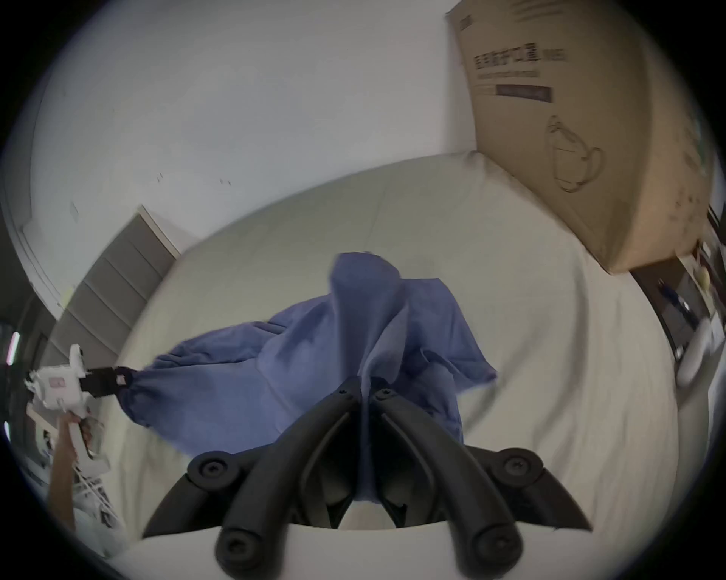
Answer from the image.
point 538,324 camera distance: 0.176 m
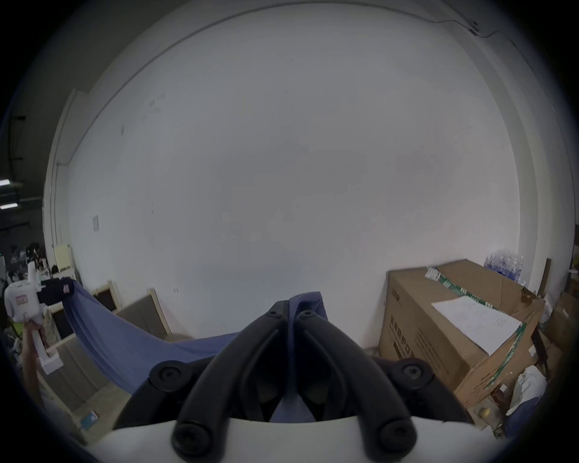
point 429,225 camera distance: 0.649 m
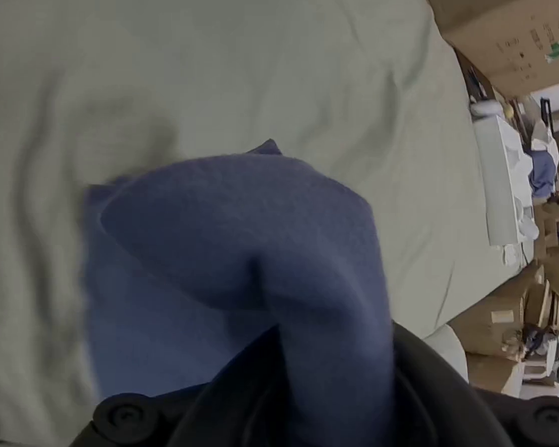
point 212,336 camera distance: 0.200 m
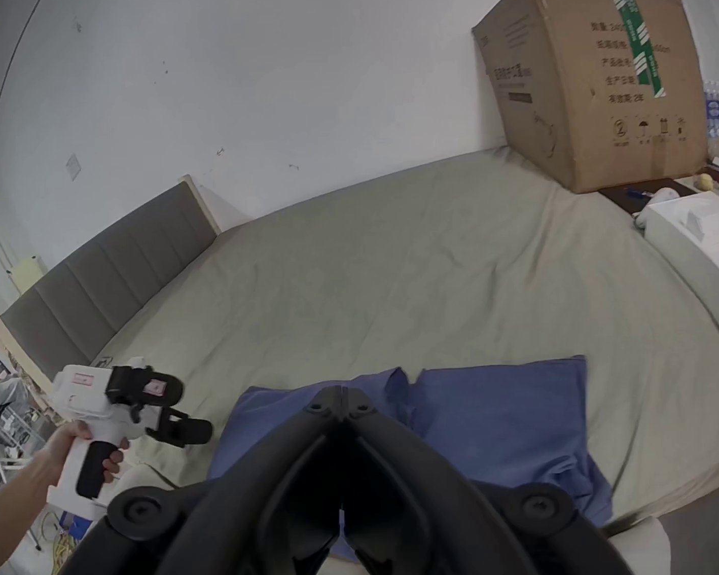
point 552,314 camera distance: 0.327 m
